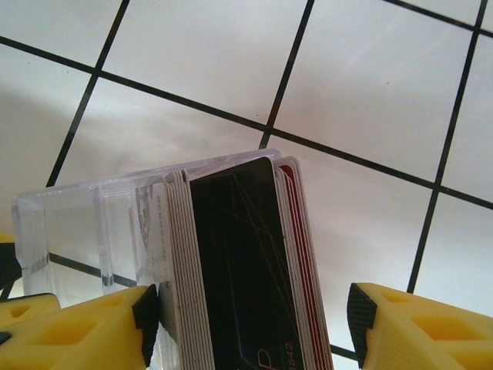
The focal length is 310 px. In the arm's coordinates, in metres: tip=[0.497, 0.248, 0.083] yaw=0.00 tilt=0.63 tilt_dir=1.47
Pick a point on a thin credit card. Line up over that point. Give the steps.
Thin credit card: pixel (243, 261)
Spot straight below the gripper: (253, 300)
Offset right in the image: about -0.003 m
Offset up in the image: about 0.012 m
Image right, in the arm's axes = (cos(yaw), sin(yaw)) = (cos(0.00), sin(0.00)) = (1.000, 0.000)
Image up, in the arm's axes = (-sin(yaw), cos(yaw)) = (0.000, 1.000)
Move = offset right * image right + offset up * image up = -0.003 * (1.000, 0.000) + 0.012 * (0.000, 1.000) = (-0.003, 0.012) m
Goal = tip + move = (0.497, 0.248) + (-0.003, 0.012) = (0.494, 0.260) m
Distance to move = sqrt((-0.003)^2 + 0.012^2) = 0.012 m
Lined up before the move (within 0.02 m)? 0.012 < 0.02, so yes
